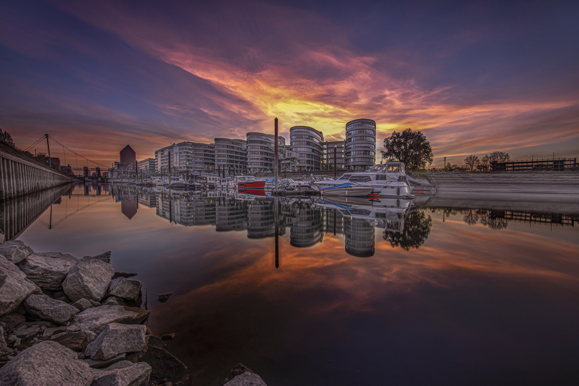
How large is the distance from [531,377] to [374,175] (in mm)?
30335

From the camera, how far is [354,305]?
390 cm

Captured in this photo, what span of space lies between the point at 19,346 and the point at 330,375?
11.7ft

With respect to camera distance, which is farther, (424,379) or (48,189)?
(48,189)

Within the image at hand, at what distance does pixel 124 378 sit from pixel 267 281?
2.89m

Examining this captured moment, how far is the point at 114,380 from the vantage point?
2.06m

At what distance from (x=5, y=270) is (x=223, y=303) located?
10.4ft

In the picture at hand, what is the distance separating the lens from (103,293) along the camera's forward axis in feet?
13.0

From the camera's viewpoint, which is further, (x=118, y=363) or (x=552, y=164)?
(x=552, y=164)

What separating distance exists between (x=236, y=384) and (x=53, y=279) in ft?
13.3

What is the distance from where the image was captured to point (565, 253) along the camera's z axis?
673cm

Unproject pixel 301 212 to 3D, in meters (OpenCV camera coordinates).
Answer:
(0.83, 1.35, 15.41)

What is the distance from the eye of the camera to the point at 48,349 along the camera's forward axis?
216 cm

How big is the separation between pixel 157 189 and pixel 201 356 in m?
71.1

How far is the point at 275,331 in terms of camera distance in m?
3.17

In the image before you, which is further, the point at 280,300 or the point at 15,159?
the point at 15,159

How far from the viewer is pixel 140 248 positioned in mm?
7117

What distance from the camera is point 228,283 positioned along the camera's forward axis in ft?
15.2

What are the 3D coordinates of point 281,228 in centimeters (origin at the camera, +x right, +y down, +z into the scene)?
(-35, 165, 1020)

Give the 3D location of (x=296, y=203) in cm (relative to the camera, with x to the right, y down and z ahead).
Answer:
(65, 107, 2170)

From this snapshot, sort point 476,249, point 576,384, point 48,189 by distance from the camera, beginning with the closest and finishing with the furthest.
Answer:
point 576,384
point 476,249
point 48,189

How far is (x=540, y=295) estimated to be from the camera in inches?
165

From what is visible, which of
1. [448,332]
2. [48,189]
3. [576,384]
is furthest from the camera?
[48,189]
